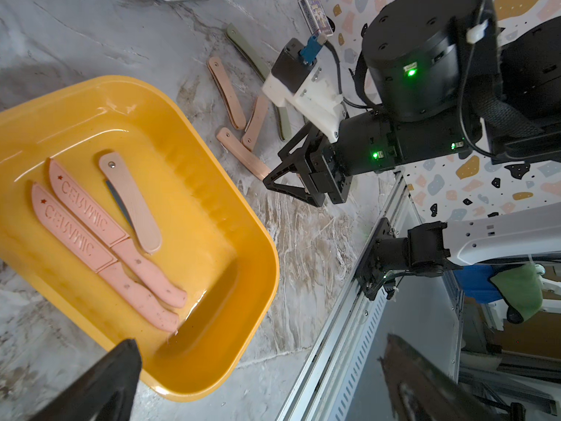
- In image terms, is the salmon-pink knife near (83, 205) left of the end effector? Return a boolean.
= true
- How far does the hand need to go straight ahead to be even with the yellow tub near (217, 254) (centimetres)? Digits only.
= 18.1
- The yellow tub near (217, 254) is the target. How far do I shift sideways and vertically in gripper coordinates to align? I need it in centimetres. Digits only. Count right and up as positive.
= (-5.2, -9.3)
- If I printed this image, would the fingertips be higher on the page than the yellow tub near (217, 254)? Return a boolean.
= false
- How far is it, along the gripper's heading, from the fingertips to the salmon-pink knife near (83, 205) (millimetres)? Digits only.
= 133
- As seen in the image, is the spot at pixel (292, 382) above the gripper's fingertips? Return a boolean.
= false
